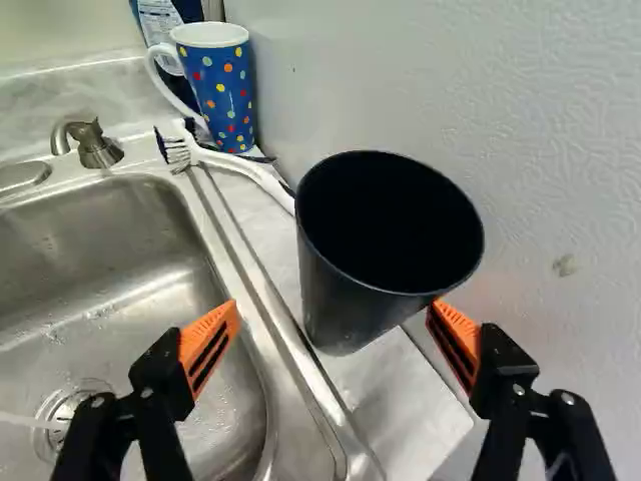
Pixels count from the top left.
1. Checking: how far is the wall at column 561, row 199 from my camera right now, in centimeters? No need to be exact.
11 cm
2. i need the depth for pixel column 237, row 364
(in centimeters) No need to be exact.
39 cm
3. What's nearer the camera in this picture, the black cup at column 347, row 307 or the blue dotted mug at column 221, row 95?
the black cup
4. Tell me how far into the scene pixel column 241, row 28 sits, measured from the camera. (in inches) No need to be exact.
11 in
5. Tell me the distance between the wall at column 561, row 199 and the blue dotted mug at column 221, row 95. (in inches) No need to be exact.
14 in
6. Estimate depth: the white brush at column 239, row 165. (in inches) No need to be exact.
13 in
